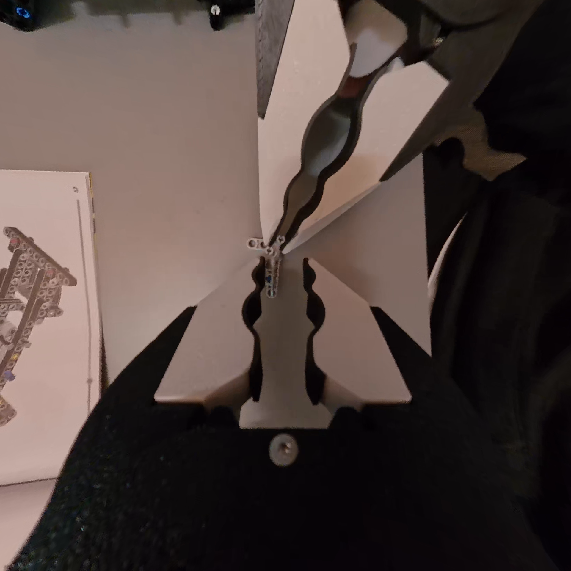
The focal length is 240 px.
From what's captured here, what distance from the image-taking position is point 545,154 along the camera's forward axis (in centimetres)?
22.1

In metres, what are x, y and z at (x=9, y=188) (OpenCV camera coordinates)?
(-0.165, -0.058, 0.143)

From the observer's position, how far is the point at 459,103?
0.10 m

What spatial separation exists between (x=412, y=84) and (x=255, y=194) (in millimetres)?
103

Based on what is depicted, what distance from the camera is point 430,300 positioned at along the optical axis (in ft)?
0.82

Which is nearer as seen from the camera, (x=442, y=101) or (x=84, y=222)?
(x=442, y=101)

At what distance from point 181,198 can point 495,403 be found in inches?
11.21

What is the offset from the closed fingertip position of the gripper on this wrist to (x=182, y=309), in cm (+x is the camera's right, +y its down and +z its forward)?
(-7.0, 3.1, 1.1)

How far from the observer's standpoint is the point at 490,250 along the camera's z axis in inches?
8.54

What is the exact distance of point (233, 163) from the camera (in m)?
0.16

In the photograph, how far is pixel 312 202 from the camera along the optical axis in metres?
0.13

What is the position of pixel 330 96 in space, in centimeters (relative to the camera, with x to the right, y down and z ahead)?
(1.8, -7.5, 9.6)

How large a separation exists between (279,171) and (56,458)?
0.21m

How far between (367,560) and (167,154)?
19.7 cm

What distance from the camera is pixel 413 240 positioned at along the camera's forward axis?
0.19 metres

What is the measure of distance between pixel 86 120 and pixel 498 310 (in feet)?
1.08

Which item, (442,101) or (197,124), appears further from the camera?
(197,124)

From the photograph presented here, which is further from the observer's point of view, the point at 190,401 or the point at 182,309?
the point at 182,309

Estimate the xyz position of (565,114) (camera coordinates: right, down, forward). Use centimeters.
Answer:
(21.4, -13.1, 18.4)

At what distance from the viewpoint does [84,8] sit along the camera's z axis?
0.14 m

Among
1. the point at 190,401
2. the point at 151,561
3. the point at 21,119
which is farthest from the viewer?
the point at 21,119

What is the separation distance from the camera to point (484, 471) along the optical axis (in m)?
0.05

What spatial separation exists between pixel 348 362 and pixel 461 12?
0.12m

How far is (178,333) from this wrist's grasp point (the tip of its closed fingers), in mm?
85

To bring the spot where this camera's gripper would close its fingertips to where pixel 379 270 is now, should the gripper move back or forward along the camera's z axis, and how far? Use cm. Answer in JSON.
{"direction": "forward", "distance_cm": 3.3}

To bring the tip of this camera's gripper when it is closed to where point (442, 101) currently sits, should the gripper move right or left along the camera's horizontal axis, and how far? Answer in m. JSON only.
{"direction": "right", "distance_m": 0.063}

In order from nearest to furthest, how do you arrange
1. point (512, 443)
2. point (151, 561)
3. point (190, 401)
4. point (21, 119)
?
1. point (151, 561)
2. point (190, 401)
3. point (21, 119)
4. point (512, 443)
